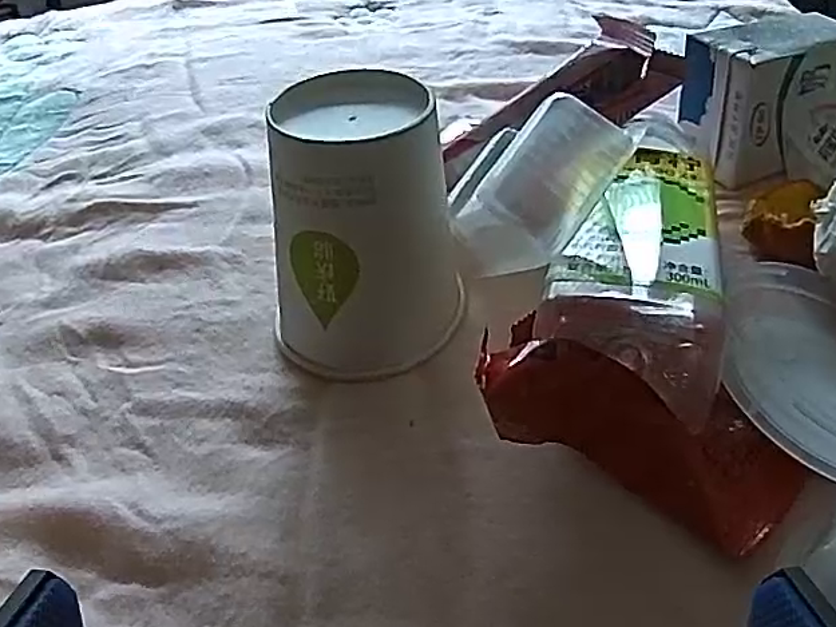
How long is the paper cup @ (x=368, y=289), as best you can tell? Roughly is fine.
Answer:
0.10m.
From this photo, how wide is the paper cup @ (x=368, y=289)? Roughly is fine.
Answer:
0.05m.
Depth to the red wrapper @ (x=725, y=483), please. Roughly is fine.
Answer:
0.22m.
